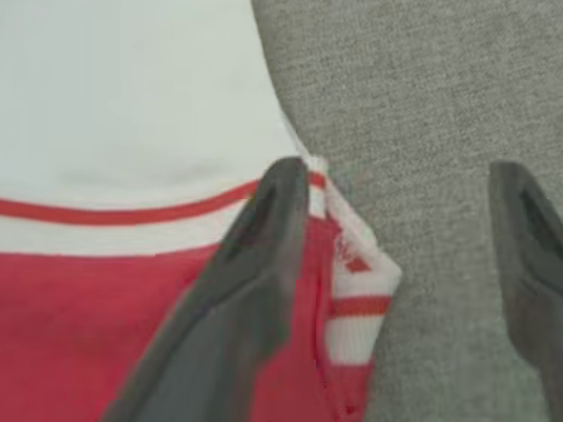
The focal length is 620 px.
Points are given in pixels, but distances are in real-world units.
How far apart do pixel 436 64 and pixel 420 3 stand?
0.072ft

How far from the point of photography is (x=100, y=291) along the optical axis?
0.14 m

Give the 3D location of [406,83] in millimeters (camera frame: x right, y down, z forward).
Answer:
(30, -31, 144)

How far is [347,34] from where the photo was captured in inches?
6.15

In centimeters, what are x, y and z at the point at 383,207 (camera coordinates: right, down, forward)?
(2.2, -0.1, 13.2)

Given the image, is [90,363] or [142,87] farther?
[142,87]

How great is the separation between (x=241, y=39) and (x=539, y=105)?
76 mm

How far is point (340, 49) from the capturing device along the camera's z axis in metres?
0.15

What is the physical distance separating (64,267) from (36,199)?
0.02 m

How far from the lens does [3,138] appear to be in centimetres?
16.6

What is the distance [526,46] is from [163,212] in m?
0.09

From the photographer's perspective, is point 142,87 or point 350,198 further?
point 142,87

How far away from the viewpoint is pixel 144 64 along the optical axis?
16.4 centimetres

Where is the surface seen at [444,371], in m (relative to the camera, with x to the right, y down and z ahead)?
(0.030, 0.029, 0.115)

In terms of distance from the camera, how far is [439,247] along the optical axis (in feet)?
0.41

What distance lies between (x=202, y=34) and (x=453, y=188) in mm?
78

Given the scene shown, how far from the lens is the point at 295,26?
0.16m

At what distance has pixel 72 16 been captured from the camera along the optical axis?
179 millimetres

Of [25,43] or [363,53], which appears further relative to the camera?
[25,43]

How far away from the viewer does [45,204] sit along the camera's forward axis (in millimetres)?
154
